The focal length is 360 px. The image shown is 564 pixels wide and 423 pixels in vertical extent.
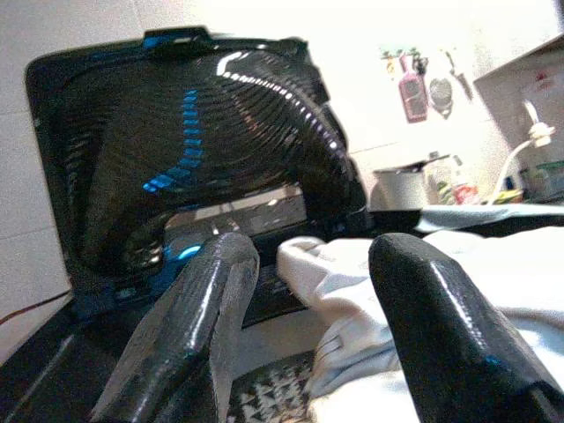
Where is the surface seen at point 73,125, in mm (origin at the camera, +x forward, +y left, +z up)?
(539, 331, 133)

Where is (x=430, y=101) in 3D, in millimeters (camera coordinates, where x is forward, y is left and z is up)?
(1242, -493, 387)

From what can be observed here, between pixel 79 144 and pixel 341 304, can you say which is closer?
pixel 341 304

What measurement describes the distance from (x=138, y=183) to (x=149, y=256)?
119mm

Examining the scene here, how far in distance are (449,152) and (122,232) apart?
111.4cm

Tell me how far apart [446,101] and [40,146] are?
122.0 cm

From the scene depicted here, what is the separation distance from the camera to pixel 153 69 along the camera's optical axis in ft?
1.87

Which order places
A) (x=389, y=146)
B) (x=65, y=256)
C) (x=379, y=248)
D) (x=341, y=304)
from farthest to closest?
(x=389, y=146) > (x=65, y=256) > (x=341, y=304) > (x=379, y=248)

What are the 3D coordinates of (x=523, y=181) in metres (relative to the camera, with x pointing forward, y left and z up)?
(1.349, -0.890, 0.116)

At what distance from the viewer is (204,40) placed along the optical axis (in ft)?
1.99

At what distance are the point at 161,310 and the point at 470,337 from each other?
55mm

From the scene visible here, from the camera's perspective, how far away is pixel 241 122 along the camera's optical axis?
577mm

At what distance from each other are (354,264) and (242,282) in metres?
0.21

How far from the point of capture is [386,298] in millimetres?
95

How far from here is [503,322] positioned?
0.06m

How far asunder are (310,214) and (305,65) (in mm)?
291

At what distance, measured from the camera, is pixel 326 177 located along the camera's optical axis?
63.5 cm

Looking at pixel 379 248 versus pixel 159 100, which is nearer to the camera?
pixel 379 248

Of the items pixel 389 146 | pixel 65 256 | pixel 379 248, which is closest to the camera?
pixel 379 248

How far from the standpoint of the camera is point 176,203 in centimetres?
55.1

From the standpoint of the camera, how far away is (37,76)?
56.2cm

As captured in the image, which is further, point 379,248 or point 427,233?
point 427,233

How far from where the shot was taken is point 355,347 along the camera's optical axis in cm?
24.1
